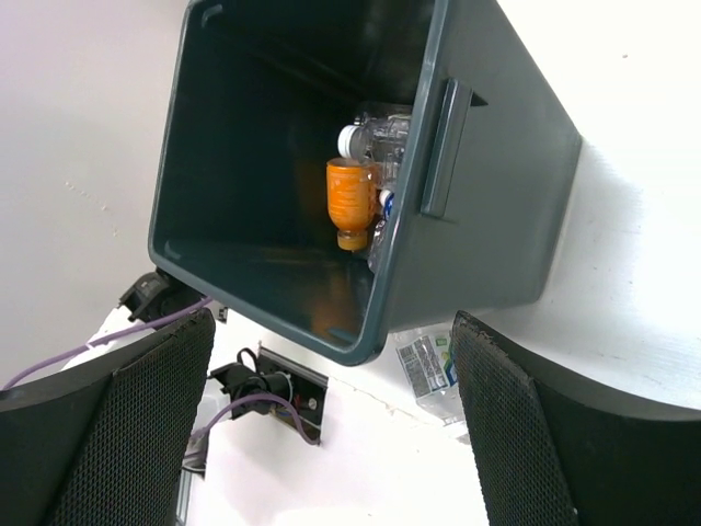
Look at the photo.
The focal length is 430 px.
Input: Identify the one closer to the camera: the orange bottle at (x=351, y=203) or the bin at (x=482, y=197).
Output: bin
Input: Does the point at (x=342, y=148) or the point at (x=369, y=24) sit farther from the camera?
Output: point at (x=342, y=148)
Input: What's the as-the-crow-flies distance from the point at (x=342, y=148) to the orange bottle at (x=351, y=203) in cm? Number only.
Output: 6.7
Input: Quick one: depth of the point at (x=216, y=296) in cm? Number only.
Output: 34.9
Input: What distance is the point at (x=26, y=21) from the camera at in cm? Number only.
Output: 67.9
